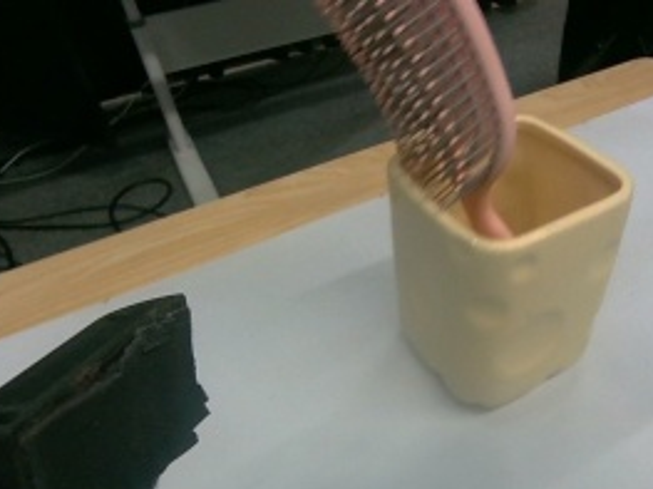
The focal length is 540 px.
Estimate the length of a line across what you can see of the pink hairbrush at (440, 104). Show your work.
True size ≈ 4.0 cm
Edges: (396, 128), (501, 72)
Size in pixels = √((501 − 396)² + (128 − 72)²) = 119 px
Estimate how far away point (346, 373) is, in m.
0.292
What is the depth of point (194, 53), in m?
1.486
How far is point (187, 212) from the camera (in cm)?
43.3
